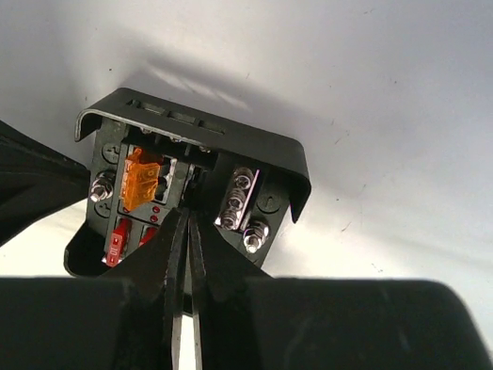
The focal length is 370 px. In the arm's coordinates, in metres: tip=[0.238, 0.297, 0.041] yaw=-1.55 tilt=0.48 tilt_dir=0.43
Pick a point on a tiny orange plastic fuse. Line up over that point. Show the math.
Tiny orange plastic fuse: pixel (142, 165)
Where the gripper would land: (196, 183)
Error right in the picture ~ -0.011 m
Error up in the picture ~ 0.025 m
Picture right, in the arm's axes = (cos(yaw), sin(yaw)) = (cos(-1.55), sin(-1.55)) = (0.021, -1.000)
Picture up, in the arm's axes = (-sin(yaw), cos(yaw)) = (1.000, 0.021)
Move = error right * picture right + error up * picture up = -0.011 * (0.021, -1.000) + 0.025 * (1.000, 0.021) = (0.025, 0.012) m
New position = tip + move = (0.238, 0.297) + (0.025, 0.012) = (0.263, 0.309) m
Length of the move = sqrt(0.025**2 + 0.012**2) = 0.028 m
Lined up before the move (within 0.02 m)? 0.028 >= 0.02, so no
